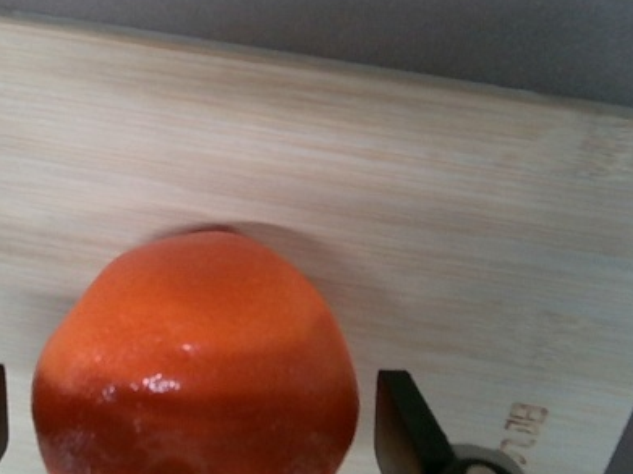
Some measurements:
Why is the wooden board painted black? The board isn't black; it has a pale, natural wood colour.
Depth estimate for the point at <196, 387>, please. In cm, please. Depth: 12.3 cm.
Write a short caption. A glossy orange-red round object on a light wooden board.
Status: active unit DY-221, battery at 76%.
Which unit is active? DY-221
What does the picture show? A shiny, round orange-red object, possibly a fruit, rests on a pale wooden board, with dark gripper parts at the edges of the view.
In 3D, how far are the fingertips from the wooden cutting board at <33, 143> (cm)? I'd put it at 8.1 cm.
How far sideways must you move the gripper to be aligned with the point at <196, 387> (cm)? 0.4 cm right.
